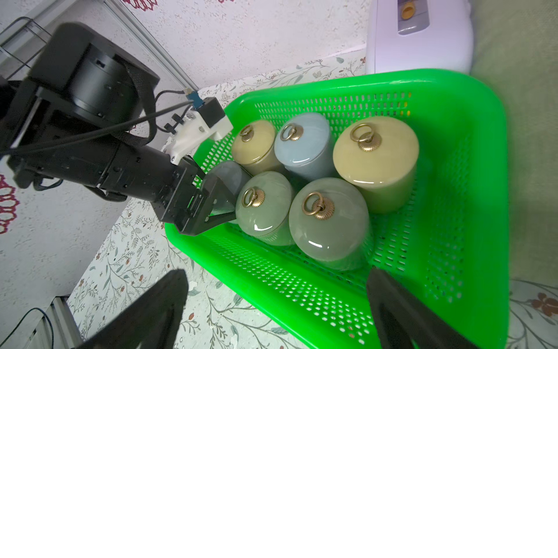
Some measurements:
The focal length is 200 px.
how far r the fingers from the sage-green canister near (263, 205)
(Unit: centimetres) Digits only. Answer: 13.5
